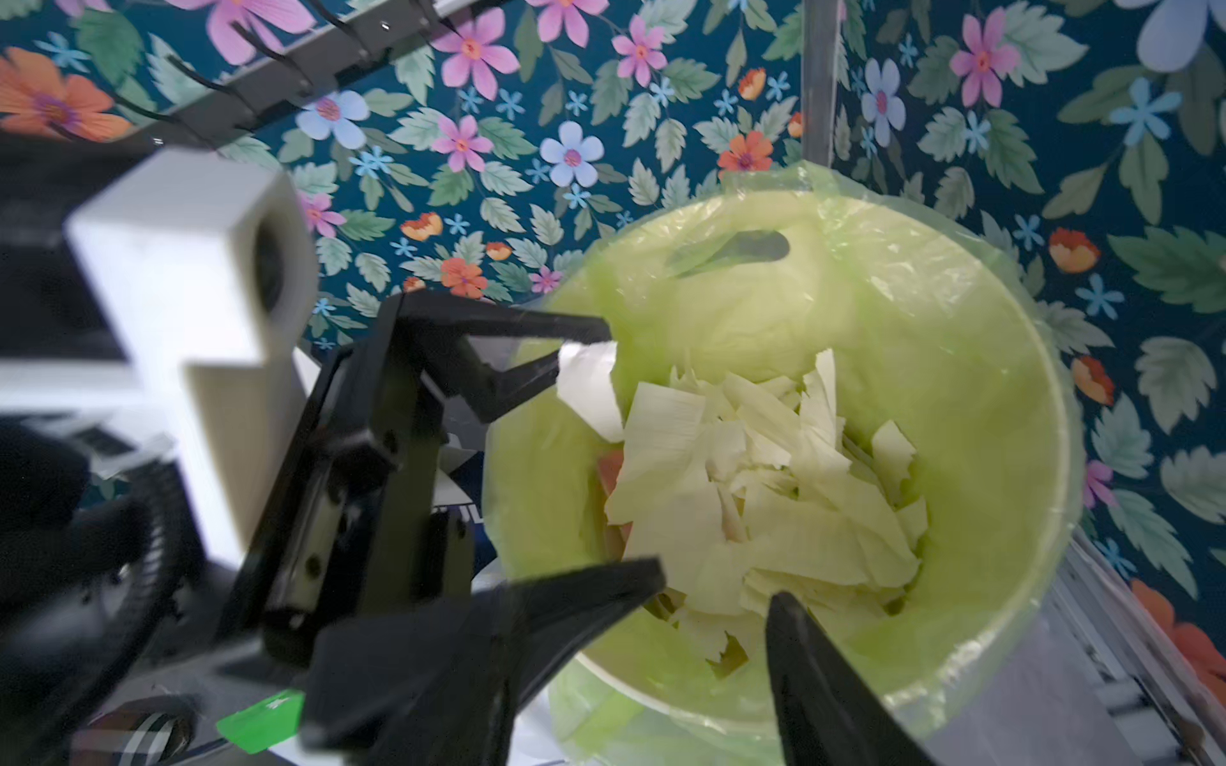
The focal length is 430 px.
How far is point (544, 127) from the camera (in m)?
0.587
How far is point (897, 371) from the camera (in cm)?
27.5
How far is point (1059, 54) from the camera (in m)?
0.295
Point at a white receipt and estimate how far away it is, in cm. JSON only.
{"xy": [585, 362], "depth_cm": 18.0}
